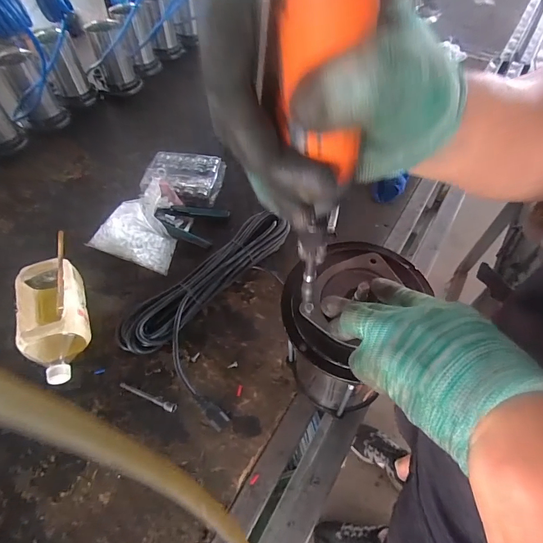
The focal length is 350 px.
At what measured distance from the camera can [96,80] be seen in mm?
1038

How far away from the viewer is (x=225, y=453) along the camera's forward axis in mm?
495

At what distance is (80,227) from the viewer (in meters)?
0.779

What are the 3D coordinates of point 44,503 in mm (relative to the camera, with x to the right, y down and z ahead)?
(-316, 323, 490)

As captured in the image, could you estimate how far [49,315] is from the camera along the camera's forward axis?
2.096 feet

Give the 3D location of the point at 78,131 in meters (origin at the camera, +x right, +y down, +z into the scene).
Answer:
(-0.514, -0.373, 0.938)

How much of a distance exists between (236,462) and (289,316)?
0.911 feet

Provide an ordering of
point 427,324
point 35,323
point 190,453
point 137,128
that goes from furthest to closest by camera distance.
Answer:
point 137,128
point 35,323
point 190,453
point 427,324

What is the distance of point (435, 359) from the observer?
0.710 ft

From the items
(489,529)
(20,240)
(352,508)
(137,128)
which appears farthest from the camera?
(352,508)

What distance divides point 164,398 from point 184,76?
3.659ft

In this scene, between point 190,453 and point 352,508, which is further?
point 352,508

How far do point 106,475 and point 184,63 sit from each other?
1.262 m

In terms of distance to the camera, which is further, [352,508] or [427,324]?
[352,508]

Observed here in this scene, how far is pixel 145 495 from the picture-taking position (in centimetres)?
48.3

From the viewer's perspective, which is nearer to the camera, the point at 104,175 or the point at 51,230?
the point at 51,230

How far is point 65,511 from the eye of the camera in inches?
18.77

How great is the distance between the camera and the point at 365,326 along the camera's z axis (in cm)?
25.1

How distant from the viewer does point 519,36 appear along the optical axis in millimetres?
1293

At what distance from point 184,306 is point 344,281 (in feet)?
1.090

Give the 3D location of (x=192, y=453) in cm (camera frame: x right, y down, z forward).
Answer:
(-11.3, 26.0, 50.3)

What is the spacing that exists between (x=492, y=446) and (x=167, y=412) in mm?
454

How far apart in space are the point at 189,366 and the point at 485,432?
1.505ft
